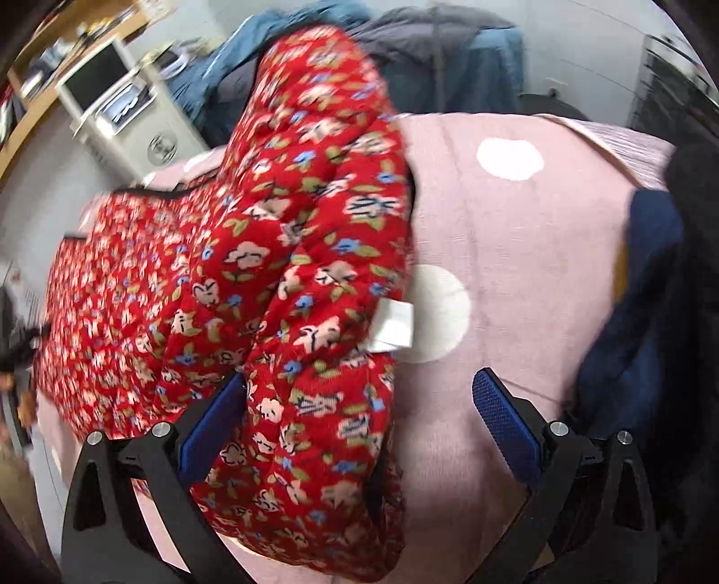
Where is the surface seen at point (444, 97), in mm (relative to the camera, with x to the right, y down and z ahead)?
(233, -535, 575)

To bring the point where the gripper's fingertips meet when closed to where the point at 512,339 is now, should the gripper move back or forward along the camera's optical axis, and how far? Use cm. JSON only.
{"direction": "forward", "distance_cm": 2.9}

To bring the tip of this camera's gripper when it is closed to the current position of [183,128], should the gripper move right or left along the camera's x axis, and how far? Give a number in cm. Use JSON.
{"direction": "left", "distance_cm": 81.1}

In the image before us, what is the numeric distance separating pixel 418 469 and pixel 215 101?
1607mm

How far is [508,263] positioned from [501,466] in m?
0.140

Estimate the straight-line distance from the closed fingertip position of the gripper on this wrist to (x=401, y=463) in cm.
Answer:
6.8

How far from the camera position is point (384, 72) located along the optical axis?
0.564m

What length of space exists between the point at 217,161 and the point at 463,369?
0.449 metres

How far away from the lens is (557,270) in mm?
169

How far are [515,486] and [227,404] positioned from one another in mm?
163

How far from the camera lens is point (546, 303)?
0.161m

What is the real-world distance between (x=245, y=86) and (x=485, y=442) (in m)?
1.393

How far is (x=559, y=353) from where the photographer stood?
0.144m

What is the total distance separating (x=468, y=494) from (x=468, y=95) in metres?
0.848

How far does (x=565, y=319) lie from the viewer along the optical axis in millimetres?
152

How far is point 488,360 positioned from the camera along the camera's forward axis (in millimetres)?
157

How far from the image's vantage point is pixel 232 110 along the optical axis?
3.380 ft

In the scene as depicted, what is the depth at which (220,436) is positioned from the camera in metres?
0.080

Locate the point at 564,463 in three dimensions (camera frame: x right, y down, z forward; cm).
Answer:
(5.4, 4.4, 4.7)

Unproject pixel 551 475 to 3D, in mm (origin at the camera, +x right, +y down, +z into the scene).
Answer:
(48, 45, 45)

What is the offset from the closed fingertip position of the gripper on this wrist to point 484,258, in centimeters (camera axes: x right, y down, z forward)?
(9.3, -6.5, 6.0)

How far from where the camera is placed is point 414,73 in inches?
21.25

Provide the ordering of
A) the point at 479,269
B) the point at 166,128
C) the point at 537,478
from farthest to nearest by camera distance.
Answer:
the point at 166,128 > the point at 479,269 > the point at 537,478

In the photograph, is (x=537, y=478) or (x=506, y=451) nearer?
(x=537, y=478)

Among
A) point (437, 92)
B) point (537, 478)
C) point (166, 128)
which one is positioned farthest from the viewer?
point (166, 128)

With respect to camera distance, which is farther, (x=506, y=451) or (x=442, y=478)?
(x=442, y=478)

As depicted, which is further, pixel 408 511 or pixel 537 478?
pixel 408 511
